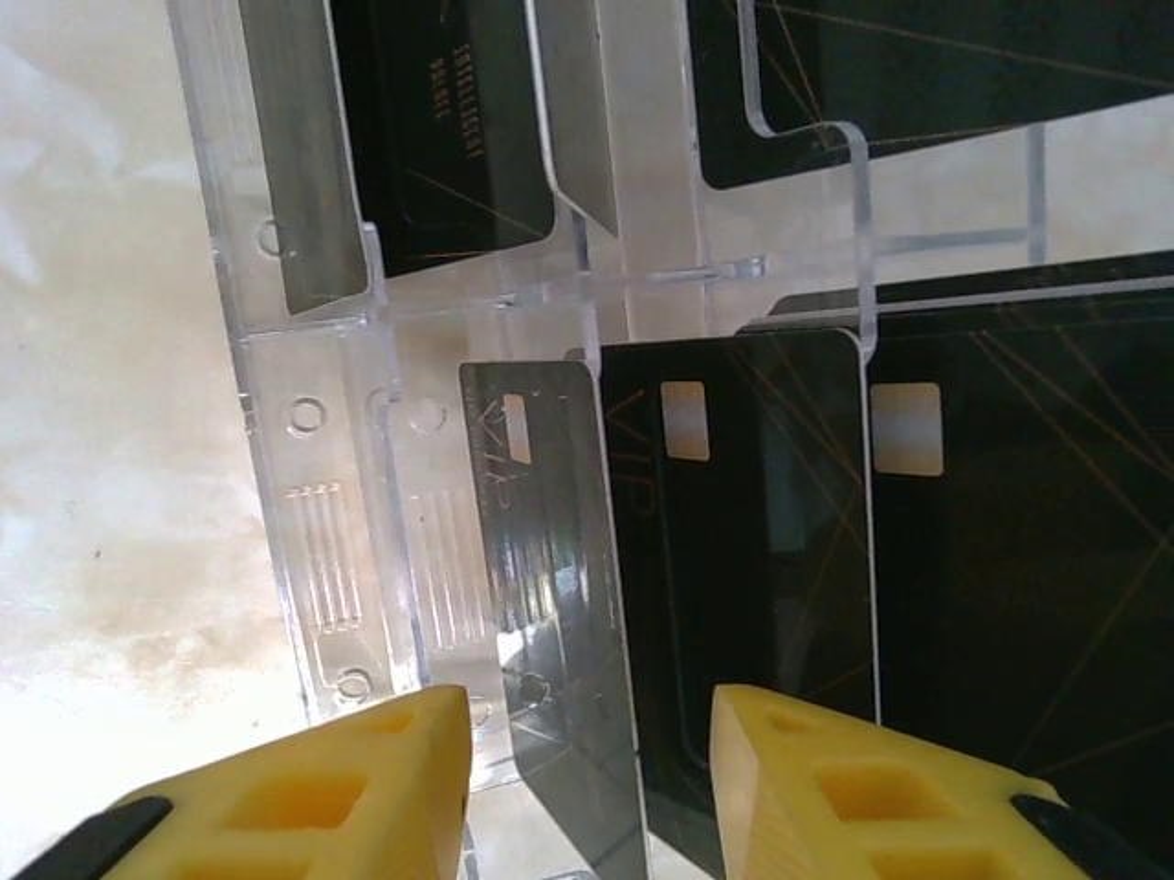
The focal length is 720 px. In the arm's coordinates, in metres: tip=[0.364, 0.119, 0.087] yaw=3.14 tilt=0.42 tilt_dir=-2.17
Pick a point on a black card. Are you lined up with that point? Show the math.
Black card: pixel (743, 523)
Going straight down, the gripper lands at: (549, 643)
Error right in the image: about 0.021 m
Error up in the image: about 0.025 m
Image right, in the arm's axes = (cos(yaw), sin(yaw)) = (cos(3.14), sin(3.14)) = (-1.000, 0.002)
Image up, in the arm's axes = (-sin(yaw), cos(yaw)) = (-0.002, -1.000)
Move = error right * image right + error up * image up = 0.021 * (-1.000, 0.002) + 0.025 * (-0.002, -1.000) = (-0.021, -0.025) m
New position = tip + move = (0.364, 0.119) + (-0.021, -0.025) = (0.343, 0.094) m
Length of the move = sqrt((-0.021)^2 + (-0.025)^2) = 0.033 m
Lined up (within 0.02 m)? 0.033 >= 0.02, so no
